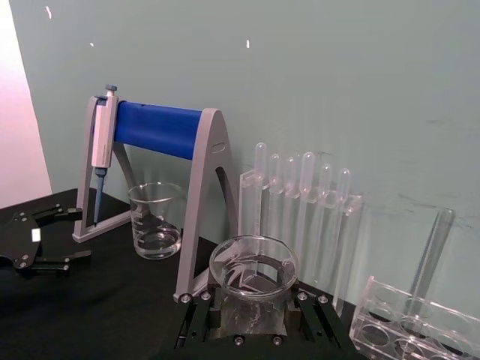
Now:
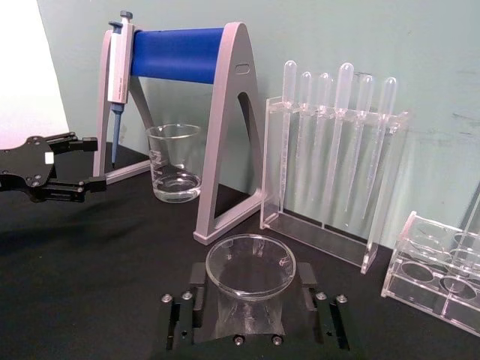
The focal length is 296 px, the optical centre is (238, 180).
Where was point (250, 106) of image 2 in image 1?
[225, 177]
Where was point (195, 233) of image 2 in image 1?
[175, 295]
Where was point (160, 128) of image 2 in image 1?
[141, 186]
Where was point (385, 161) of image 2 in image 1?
[346, 228]
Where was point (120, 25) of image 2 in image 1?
[105, 98]
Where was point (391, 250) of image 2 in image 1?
[354, 308]
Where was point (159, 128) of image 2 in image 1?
[140, 186]
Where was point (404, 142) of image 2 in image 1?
[361, 214]
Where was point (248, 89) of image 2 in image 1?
[224, 164]
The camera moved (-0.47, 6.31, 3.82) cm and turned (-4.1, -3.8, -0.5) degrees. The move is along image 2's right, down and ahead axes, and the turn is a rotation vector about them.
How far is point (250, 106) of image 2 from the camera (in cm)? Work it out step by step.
In image 1: (225, 177)
Lens distortion: small
Corrected for the turn = (225, 177) rotated by (4.1, 3.8, 0.5) degrees = (245, 156)
Parallax in y = 156 - 106 = 50 px
Pixels from centre = 156 - 180 = -24 px
Depth = (focal length × move down - pixels from centre × move ahead) / parallax = (296 × 6.31 - (-24) × 3.82) / 50 = (1867.76 - (-91.68)) / 50 = 1959.44 / 50 = 39.2 cm
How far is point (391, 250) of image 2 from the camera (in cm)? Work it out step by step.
In image 1: (354, 308)
Lens distortion: small
Corrected for the turn = (354, 308) rotated by (4.1, 3.8, 0.5) degrees = (373, 288)
Parallax in y = 288 - 250 = 38 px
Pixels from centre = 288 - 180 = 108 px
Depth = (focal length × move down - pixels from centre × move ahead) / parallax = (296 × 6.31 - 108 × 3.82) / 38 = (1867.76 - 412.56) / 38 = 1455.2 / 38 = 38.3 cm
